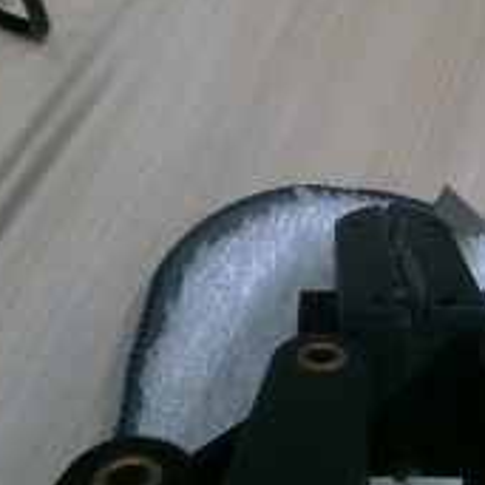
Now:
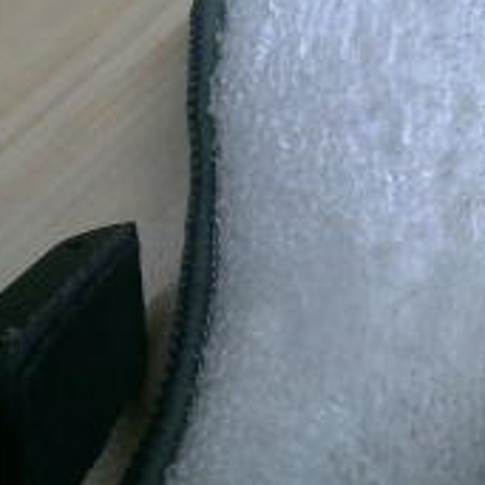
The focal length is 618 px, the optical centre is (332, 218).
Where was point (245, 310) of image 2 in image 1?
out of view
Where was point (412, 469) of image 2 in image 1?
out of view
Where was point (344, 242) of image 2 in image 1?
out of view
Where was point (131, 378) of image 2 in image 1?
on the gripper
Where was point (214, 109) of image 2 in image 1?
moved
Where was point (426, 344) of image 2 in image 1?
out of view
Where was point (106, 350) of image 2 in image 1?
on the gripper
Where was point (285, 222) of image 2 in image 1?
out of view
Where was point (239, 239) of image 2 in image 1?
out of view
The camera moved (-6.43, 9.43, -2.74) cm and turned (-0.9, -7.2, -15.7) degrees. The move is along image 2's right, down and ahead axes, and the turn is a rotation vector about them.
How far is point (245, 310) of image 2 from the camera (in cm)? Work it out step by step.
Match in image 1: out of view, so can't triangulate
Depth by eye ≈ 8.8 cm
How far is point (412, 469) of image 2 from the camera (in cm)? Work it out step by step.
Match in image 1: out of view, so can't triangulate
Depth by eye ≈ 8.3 cm
